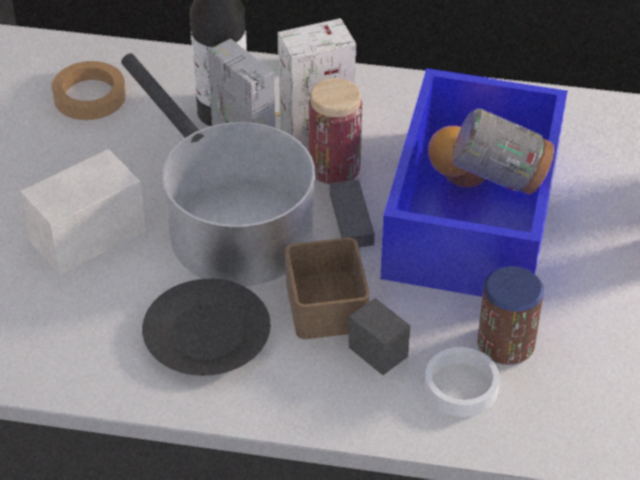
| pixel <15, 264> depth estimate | 6.6 feet. |
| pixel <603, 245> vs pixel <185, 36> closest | Pixel <603, 245>. |
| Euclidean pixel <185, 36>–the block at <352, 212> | 2.6 feet. |
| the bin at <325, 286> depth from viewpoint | 6.5 feet. |
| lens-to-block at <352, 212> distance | 6.8 feet. |
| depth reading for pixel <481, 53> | 8.7 feet. |
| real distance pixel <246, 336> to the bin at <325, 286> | 0.4 feet. |
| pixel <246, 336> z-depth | 6.3 feet. |
